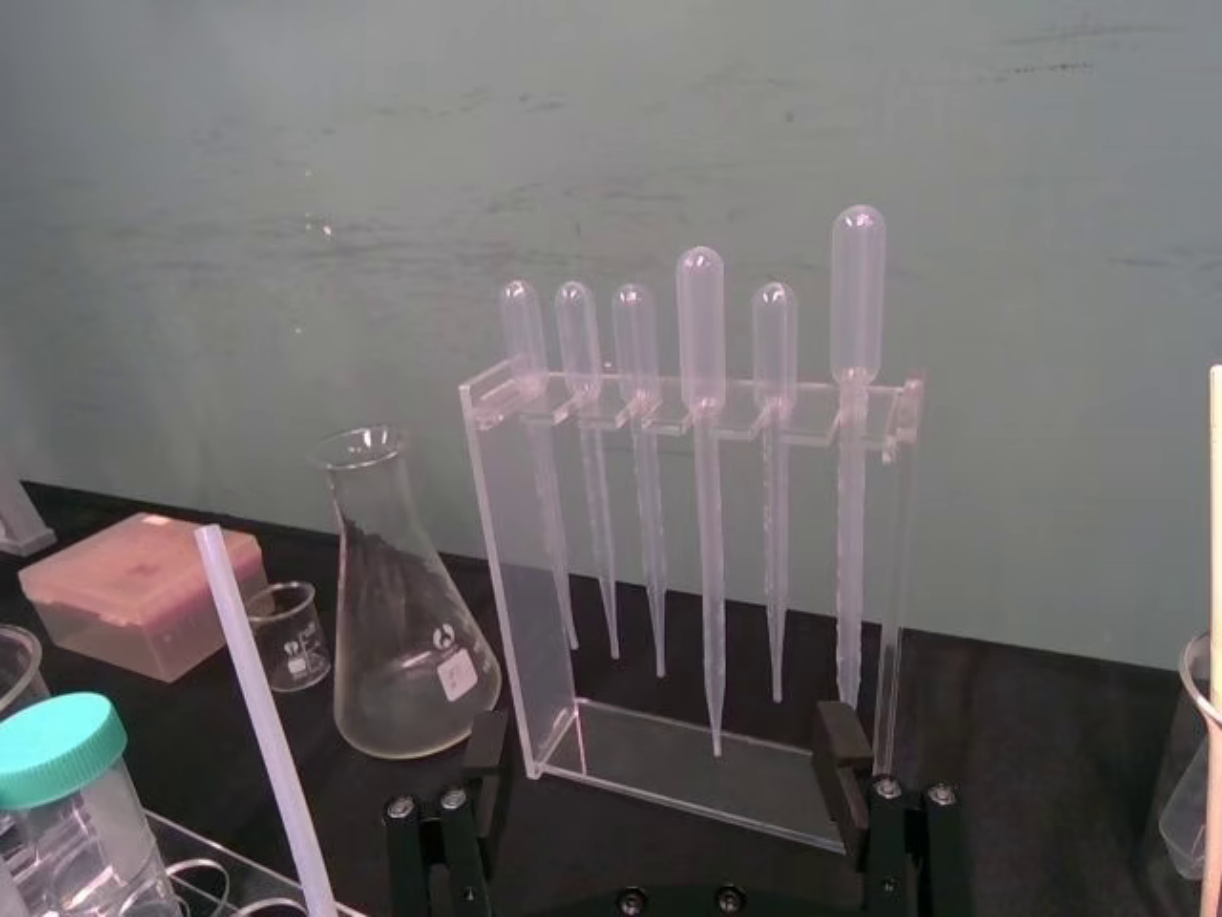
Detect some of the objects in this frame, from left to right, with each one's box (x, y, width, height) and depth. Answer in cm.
1. jar with teal lid: [0, 693, 181, 224]; 22.3 cm
2. small glass beaker: [0, 625, 50, 95]; 24.5 cm
3. clear beaker: [0, 625, 50, 267]; 24.6 cm
4. pink plastic box: [19, 514, 248, 168]; 42.2 cm
5. small glass beaker: [246, 581, 84, 112]; 40.2 cm
6. glass Erlenmeyer flask: [311, 426, 191, 332]; 35.2 cm
7. clear acrylic rack: [460, 361, 464, 489]; 32.5 cm
8. plastic transfer pipette: [498, 281, 81, 369]; 26.2 cm
9. plastic transfer pipette: [554, 281, 65, 378]; 25.3 cm
10. plastic transfer pipette: [613, 285, 53, 393]; 24.1 cm
11. plastic transfer pipette: [676, 246, 50, 511]; 22.4 cm
12. plastic transfer pipette: [752, 283, 44, 420]; 22.1 cm
13. plastic transfer pipette: [831, 206, 55, 501]; 20.9 cm
14. clear beaker: [1159, 632, 63, 283]; 26.1 cm

